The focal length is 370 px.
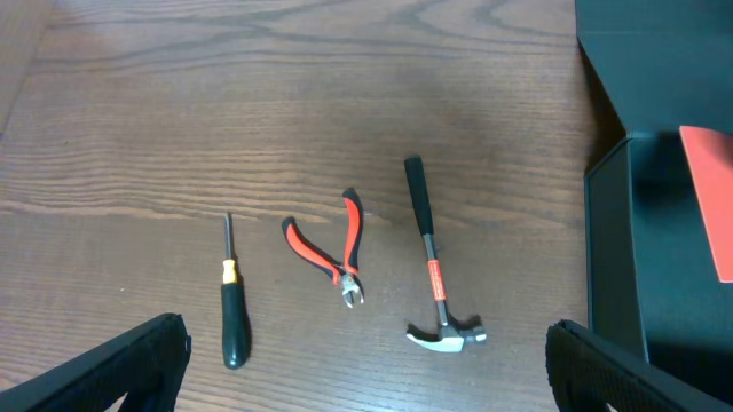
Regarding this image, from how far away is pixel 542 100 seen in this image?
0.38 meters

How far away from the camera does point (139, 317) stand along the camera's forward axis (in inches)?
14.62

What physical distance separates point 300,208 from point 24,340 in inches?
12.57

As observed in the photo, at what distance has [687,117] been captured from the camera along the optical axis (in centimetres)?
27.7

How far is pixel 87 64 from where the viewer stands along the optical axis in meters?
0.49

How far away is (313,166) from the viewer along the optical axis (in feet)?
1.29

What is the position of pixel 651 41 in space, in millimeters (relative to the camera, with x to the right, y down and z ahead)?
(279, -163, 363)

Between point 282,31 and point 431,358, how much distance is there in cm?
40.5

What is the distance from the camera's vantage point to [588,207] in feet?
1.09

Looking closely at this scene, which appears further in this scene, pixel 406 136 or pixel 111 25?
pixel 111 25

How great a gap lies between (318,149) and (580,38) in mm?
298

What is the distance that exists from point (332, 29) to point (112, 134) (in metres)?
0.30

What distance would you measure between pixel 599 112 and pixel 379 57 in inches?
9.26

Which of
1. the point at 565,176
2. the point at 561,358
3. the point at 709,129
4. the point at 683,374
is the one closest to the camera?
the point at 561,358

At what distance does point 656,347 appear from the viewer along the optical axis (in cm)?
29.2

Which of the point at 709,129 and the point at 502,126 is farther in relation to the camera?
the point at 502,126

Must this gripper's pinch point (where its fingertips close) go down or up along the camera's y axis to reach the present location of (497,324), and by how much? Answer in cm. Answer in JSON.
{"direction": "down", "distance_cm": 6.8}

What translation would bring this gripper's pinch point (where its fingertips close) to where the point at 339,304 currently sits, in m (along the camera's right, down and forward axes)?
(-0.026, 0.058, 0.250)

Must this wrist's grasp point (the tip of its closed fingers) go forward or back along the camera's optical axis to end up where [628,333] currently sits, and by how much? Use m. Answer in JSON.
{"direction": "forward", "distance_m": 0.159}

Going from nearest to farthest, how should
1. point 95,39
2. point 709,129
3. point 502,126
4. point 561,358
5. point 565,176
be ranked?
point 561,358, point 709,129, point 565,176, point 502,126, point 95,39

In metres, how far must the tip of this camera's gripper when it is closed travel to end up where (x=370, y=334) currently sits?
0.25

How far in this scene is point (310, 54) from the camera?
438 mm

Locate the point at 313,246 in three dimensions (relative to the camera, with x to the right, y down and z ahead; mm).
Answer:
(-54, 39, 365)

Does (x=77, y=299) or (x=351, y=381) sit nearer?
(x=351, y=381)

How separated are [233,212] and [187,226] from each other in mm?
53

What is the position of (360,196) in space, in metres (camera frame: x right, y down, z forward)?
(-0.009, -0.010, 0.374)

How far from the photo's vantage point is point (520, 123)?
0.37 metres
